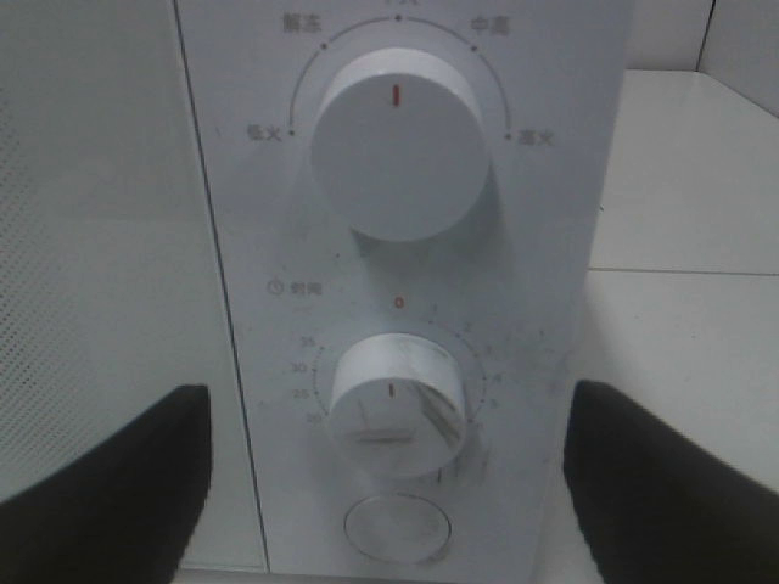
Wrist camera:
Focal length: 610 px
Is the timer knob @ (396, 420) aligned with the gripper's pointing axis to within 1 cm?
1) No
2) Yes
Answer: 1
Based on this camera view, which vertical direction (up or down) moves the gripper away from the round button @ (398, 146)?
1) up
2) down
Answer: 2
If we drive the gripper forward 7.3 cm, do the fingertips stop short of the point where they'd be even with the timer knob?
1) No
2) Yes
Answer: 1
